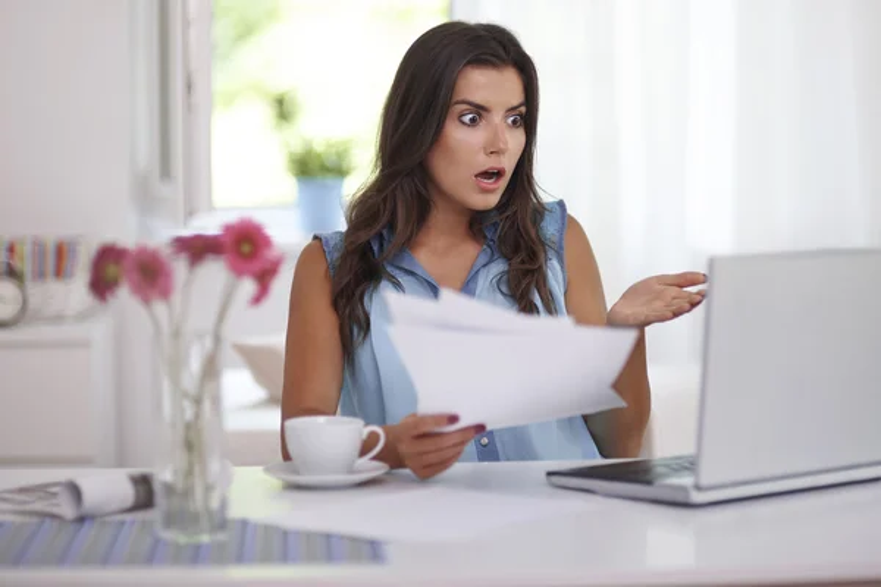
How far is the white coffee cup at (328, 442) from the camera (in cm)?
256.0
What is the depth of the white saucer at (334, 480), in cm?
255.2
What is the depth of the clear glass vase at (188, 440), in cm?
224.3
